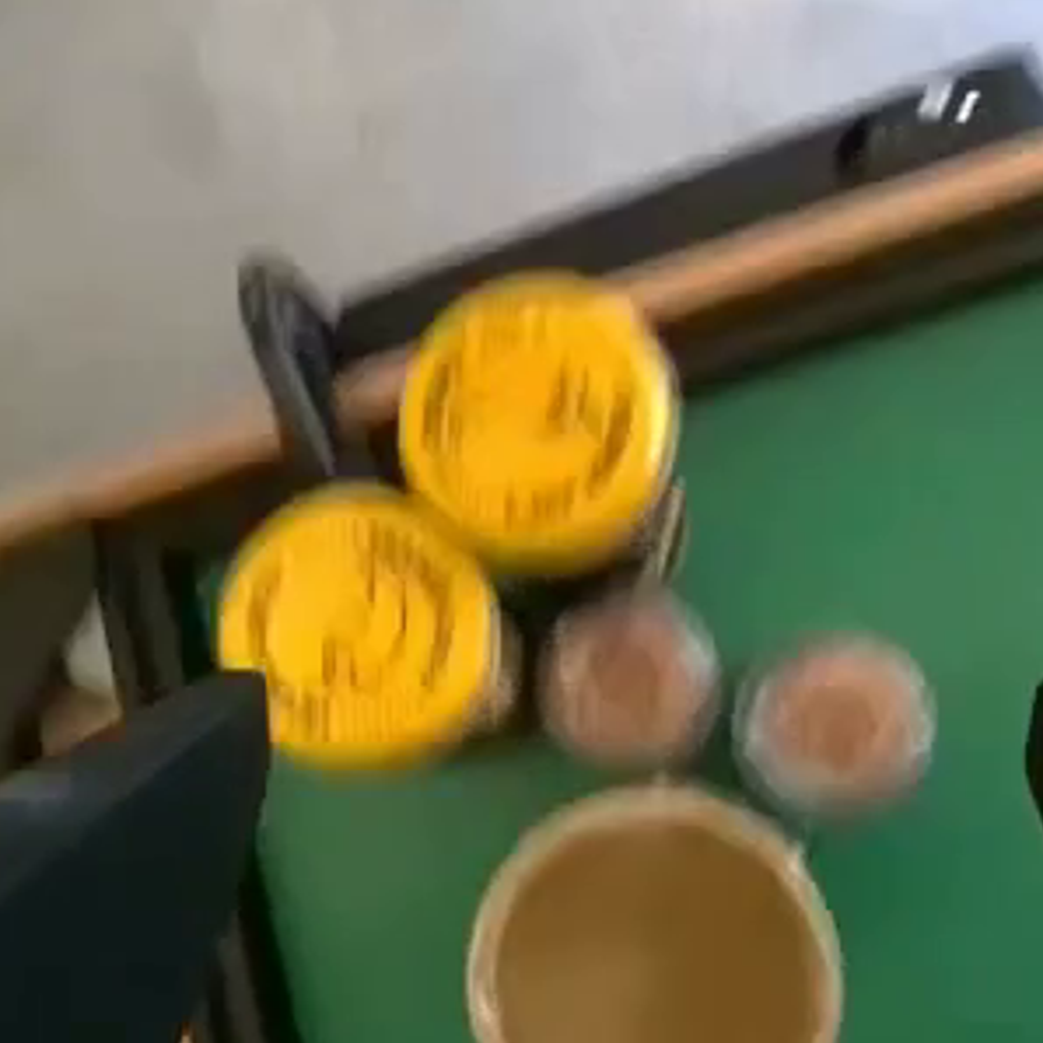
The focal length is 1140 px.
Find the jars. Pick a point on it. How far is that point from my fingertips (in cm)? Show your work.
Where the fingertips would meet: pixel (633, 741), depth ≈ 11.0 cm
Jars: pixel (537, 425), depth ≈ 19.5 cm
Ahead = object depth - fingertip depth = 19.5 - 11.0 = 8.5 cm
Right of the fingertips ≈ -0.9 cm
Down from the fingertips ≈ -3.9 cm
Total distance = √(ahead² + right² + down²) = √(8.5² + (-0.9)² + (-3.9)²) = 9.4 cm
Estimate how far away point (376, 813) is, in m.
0.296
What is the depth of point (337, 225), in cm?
124.1
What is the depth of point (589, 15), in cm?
124.6
